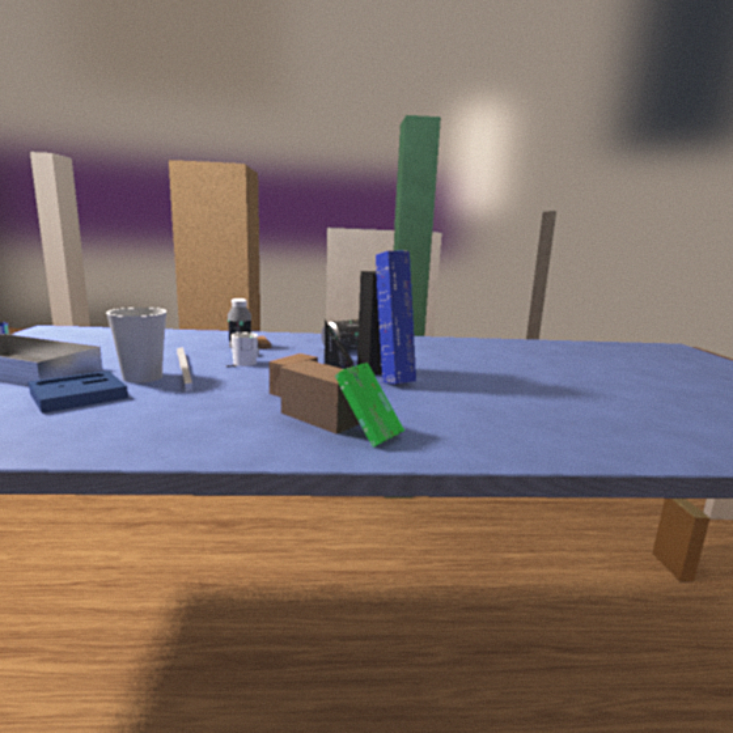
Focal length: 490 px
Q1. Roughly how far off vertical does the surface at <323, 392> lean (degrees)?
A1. 0 deg

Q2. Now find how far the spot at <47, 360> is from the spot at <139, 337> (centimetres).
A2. 14.4 centimetres

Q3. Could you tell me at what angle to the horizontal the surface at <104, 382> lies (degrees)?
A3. 3 deg

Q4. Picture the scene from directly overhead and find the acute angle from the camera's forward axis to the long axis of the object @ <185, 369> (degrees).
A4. 24 deg

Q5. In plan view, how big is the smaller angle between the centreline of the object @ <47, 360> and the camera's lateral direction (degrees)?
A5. 18 deg

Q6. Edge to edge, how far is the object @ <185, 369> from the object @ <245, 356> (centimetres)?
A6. 8.4 centimetres

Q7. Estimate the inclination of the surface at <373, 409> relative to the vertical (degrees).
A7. 40 deg

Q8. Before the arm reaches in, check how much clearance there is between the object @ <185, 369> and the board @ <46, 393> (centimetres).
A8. 8.1 centimetres

